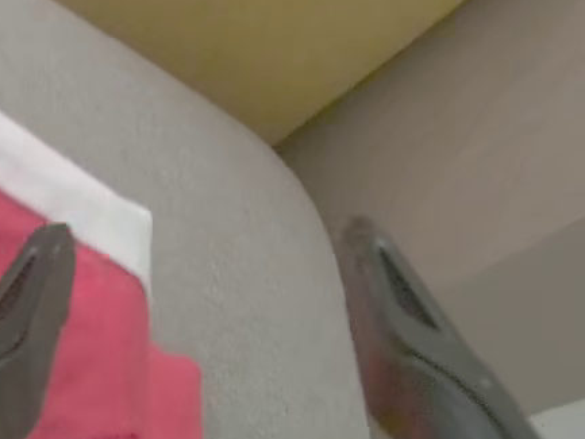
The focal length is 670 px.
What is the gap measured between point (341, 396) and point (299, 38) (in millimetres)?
236

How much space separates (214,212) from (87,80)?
0.099 m

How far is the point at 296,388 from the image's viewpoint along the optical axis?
0.339 metres

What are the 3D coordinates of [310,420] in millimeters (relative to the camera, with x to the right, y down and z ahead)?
(8, 98, 335)

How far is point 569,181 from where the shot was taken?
402mm

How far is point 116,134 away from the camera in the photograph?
335mm

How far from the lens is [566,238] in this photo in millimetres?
393

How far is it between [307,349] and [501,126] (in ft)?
0.651

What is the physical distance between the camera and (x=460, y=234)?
0.443 meters

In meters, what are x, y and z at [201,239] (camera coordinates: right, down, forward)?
(-0.047, 0.010, 0.342)

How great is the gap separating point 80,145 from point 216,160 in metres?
0.110

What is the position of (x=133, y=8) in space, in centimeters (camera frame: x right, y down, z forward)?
(-10.3, -13.7, 41.9)

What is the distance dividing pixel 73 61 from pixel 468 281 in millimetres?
268

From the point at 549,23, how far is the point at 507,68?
3.7 centimetres

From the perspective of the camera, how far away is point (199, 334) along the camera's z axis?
299 millimetres

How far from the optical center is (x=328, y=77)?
0.491 m

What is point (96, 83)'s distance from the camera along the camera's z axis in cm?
34.9

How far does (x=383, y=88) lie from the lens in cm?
53.8
